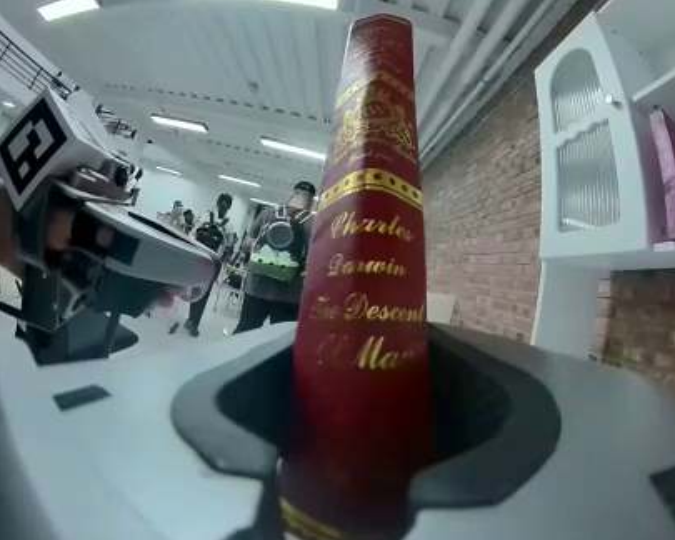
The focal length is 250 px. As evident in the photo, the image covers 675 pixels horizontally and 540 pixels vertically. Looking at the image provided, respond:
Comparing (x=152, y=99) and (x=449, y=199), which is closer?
(x=449, y=199)

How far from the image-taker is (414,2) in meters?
1.038

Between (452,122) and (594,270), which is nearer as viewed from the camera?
(594,270)

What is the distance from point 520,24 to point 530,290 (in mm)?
1436

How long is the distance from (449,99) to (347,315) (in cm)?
211.8

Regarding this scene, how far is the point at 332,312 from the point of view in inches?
3.07

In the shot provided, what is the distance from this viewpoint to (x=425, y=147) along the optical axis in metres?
2.425

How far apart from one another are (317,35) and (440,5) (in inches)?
43.04

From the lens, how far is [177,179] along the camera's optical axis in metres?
4.159

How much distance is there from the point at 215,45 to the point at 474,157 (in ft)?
9.350

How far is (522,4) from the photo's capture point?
56.8 cm

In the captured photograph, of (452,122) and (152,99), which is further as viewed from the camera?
(152,99)

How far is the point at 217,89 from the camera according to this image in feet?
9.051

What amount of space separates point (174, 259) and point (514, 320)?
1281 millimetres

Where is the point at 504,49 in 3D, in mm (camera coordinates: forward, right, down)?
(920, 992, -1266)

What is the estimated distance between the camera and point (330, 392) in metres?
0.074

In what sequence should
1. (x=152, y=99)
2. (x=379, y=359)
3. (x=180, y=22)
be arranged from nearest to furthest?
(x=379, y=359), (x=180, y=22), (x=152, y=99)

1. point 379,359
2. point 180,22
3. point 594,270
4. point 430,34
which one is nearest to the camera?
point 379,359

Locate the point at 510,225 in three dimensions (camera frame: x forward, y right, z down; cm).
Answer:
(111.9, 89.6, -19.0)

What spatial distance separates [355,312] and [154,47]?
3.980 metres

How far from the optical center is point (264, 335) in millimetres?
95

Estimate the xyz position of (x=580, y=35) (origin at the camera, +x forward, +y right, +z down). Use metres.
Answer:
(0.293, 0.656, -0.583)

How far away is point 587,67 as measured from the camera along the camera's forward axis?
1.026ft
